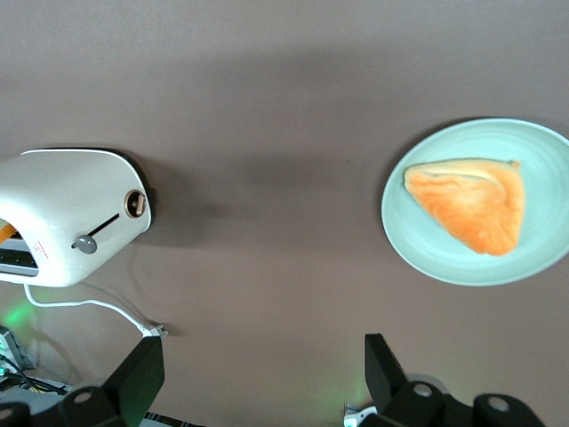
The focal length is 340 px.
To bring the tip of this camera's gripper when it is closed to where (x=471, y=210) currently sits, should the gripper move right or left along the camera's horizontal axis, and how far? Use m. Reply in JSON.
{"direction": "right", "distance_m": 0.193}

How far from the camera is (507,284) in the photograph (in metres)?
0.420

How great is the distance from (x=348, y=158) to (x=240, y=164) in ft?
0.456

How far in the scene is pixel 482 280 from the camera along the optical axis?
0.406 m

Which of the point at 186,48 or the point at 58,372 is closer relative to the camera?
the point at 186,48

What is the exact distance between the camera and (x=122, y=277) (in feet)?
2.064

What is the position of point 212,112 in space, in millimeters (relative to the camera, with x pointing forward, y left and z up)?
(417, 92, 124)

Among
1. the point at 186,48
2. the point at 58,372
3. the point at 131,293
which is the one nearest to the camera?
the point at 186,48

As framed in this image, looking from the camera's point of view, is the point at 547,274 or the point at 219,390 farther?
the point at 219,390

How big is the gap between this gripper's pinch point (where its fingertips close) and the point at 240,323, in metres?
0.469

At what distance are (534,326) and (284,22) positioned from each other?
0.478m

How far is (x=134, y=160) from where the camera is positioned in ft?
1.599

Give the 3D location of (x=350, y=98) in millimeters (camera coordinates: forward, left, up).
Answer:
(365, -66, 124)

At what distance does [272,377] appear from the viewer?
64.8cm

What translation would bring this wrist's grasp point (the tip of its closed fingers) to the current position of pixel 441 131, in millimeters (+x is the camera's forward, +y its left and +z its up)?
(187, -163, 137)

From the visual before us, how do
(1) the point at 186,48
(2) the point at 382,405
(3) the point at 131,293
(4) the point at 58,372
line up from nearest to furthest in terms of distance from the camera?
(2) the point at 382,405, (1) the point at 186,48, (3) the point at 131,293, (4) the point at 58,372

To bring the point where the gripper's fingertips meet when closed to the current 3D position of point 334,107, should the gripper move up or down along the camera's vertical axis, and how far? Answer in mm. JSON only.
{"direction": "up", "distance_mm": 170}

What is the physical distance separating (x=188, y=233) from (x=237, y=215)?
0.322 feet

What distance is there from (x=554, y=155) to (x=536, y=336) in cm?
25.5

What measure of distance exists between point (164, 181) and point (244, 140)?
0.146 metres

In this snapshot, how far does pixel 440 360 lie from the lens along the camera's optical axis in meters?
0.510

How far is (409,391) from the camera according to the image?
0.308ft

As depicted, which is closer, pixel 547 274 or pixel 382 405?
pixel 382 405

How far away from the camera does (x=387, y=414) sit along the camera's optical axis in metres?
0.081

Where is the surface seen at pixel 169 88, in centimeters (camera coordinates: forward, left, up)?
(41.8, 14.6, 15.4)

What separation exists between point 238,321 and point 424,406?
0.540 metres

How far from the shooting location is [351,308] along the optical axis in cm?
50.8
